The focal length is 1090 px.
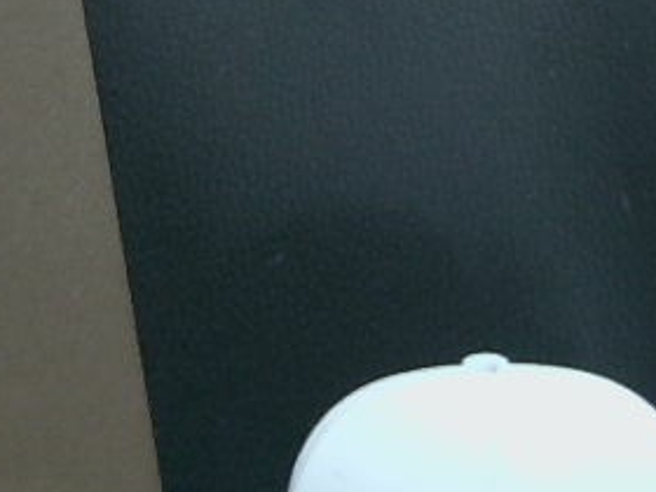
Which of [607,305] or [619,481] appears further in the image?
[607,305]

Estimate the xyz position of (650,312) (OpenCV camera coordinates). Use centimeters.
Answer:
(5.8, 1.2, 19.3)

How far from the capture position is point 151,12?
19.6 cm

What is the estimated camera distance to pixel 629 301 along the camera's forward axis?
0.634ft

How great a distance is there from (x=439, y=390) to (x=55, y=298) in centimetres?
8.5

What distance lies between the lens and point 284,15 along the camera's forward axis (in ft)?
0.635

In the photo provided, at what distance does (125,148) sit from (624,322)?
0.094 m

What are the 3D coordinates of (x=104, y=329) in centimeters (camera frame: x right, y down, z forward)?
(-3.9, 1.4, 19.9)

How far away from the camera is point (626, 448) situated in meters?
0.135

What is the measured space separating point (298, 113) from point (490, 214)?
0.126ft

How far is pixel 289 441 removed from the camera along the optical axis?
0.198m

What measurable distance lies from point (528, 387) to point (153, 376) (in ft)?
0.265

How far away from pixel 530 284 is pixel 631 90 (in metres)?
0.039

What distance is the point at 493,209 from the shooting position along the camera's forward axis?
0.192m

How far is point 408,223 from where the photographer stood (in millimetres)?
193

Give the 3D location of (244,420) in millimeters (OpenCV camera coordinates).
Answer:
(-14, 30, 198)

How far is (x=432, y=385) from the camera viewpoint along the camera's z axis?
5.60 inches

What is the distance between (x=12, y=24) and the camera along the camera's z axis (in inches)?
7.85

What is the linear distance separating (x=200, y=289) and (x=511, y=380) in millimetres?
73

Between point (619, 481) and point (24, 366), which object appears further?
point (24, 366)

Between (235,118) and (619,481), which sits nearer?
(619,481)
